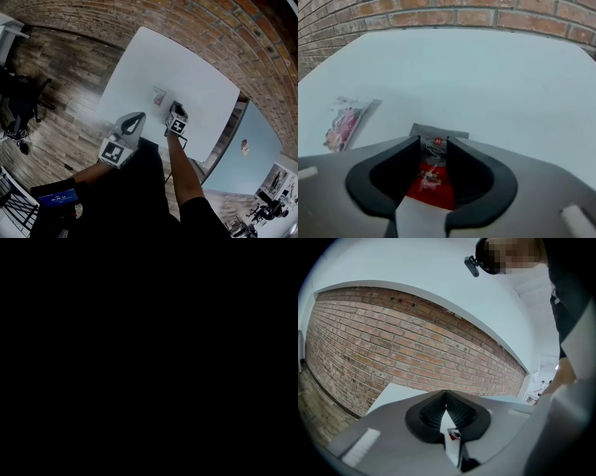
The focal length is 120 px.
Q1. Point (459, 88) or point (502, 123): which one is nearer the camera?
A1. Point (502, 123)

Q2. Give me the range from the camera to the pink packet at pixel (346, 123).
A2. 121 millimeters

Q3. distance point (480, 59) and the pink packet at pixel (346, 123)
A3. 228 millimeters

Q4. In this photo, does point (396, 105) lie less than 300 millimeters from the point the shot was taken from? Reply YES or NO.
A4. YES

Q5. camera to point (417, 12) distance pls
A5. 258 millimeters

